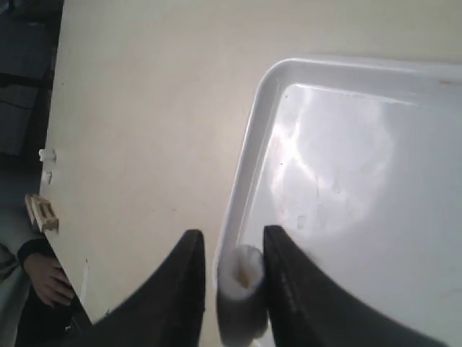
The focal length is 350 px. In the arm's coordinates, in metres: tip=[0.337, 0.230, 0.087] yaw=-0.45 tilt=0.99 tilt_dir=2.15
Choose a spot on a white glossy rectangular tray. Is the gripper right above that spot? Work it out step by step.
White glossy rectangular tray: at (350, 164)
Going straight down, the gripper lands at: (389, 237)
Gap right in the picture ≈ -0.022 m
Gap up in the picture ≈ 0.038 m
Picture right, in the arm's axes = (cos(yaw), sin(yaw)) = (cos(-0.45), sin(-0.45)) = (0.900, -0.435)
Picture up, in the arm's axes = (-sin(yaw), cos(yaw)) = (0.435, 0.900)
Move = gap right × picture right + gap up × picture up = -0.022 × (0.900, -0.435) + 0.038 × (0.435, 0.900) = (-0.003, 0.044) m
New position = tip + move = (0.337, 0.230) + (-0.003, 0.044) = (0.334, 0.274) m
Distance to move = √((-0.003)² + 0.044²) = 0.044 m
Lined up (within 0.02 m)? 0.044 ≥ 0.02, so no
